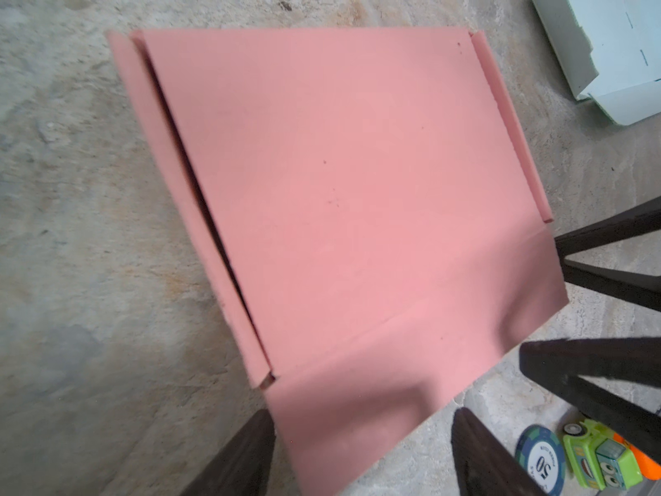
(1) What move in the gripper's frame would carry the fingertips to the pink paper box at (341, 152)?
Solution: 0.7 cm to the left, 7.6 cm up, 4.5 cm forward
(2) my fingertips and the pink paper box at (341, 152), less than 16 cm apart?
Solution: yes
